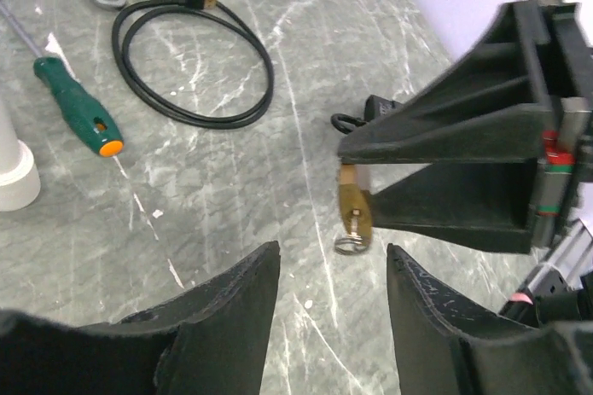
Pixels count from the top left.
Left or right of the claw is the green-handled screwdriver near (86, 115)? Answer: left
For this image, determine the depth of the green-handled screwdriver near (86, 115). Answer in meters. Round it. Answer: 0.26
Determine the left-right offset of the white cylinder near (13, 179) from the fingertips. Answer in meters. Round it. Count right as positive. Answer: -0.18
